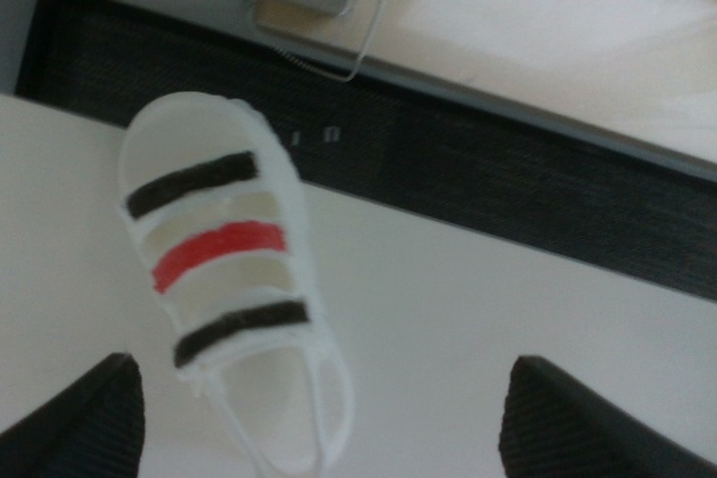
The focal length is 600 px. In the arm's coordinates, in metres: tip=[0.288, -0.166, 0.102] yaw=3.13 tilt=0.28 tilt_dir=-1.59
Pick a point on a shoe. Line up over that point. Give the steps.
Shoe: pixel (226, 266)
Going straight down, the gripper lands at: (312, 347)
Offset right in the image ≈ -0.025 m
Offset up in the image ≈ 0.021 m
Image right, in the arm's axes = (cos(yaw), sin(yaw)) = (cos(3.13), sin(3.13)) = (-1.000, 0.012)
Image up, in the arm's axes = (-sin(yaw), cos(yaw)) = (-0.012, -1.000)
Move = offset right × image right + offset up × image up = -0.025 × (-1.000, 0.012) + 0.021 × (-0.012, -1.000) = (0.025, -0.021) m
Target = tip + move = (0.288, -0.166) + (0.025, -0.021) = (0.313, -0.187) m
Length of the move = √(0.025² + (-0.021)²) = 0.033 m
Already lined up (within 0.02 m)? 0.033 ≥ 0.02, so no
